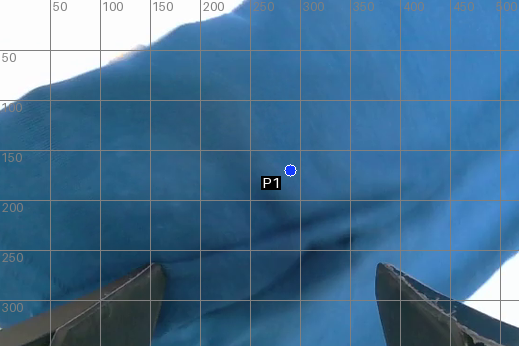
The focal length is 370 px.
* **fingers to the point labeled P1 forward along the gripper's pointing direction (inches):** 1.1
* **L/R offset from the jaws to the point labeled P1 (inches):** right by 0.4
